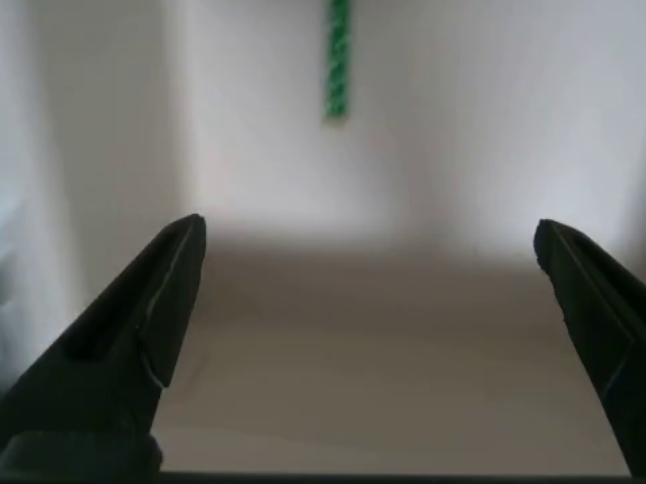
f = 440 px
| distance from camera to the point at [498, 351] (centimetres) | 30 |
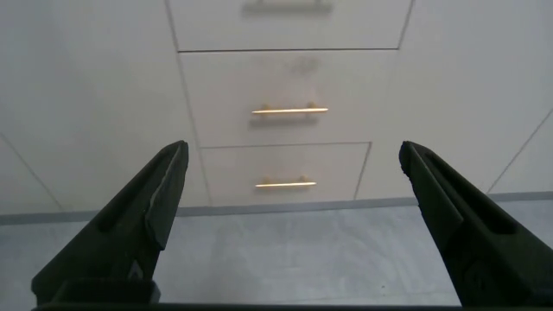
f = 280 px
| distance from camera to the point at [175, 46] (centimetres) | 46 |
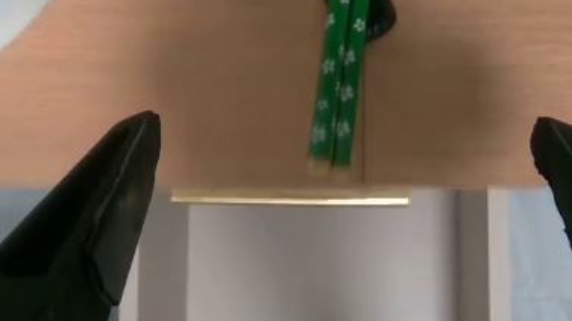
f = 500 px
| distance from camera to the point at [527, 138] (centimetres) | 18 |
